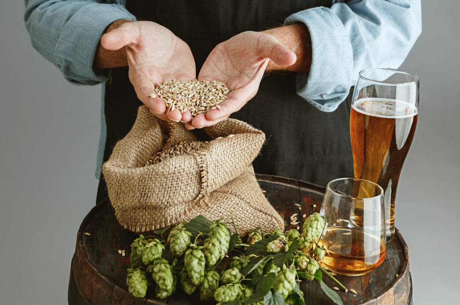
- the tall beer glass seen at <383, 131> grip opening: 82 mm.
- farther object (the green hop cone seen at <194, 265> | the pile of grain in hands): The pile of grain in hands.
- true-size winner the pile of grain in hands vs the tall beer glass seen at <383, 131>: The tall beer glass.
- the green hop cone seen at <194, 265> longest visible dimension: 41 mm.
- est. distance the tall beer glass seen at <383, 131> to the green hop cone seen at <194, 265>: 299 mm.
